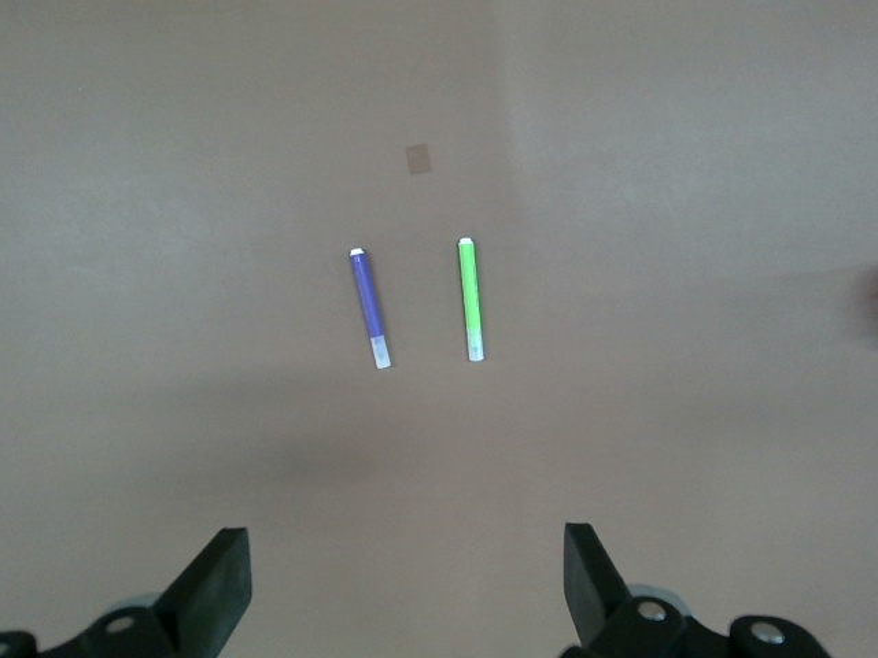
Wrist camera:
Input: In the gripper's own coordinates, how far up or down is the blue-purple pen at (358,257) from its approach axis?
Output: The gripper's vertical error to the blue-purple pen at (358,257), expressed in its own frame, is 11.0 cm up.
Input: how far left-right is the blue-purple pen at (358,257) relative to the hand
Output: Probably 8.2 cm left.
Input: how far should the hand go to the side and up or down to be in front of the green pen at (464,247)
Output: 3.2 cm right and 12.0 cm up to line up with the green pen at (464,247).
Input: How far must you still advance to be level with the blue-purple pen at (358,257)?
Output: The blue-purple pen at (358,257) is 42.2 cm ahead.
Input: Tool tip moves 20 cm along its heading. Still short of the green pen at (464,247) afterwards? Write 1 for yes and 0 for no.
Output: 1
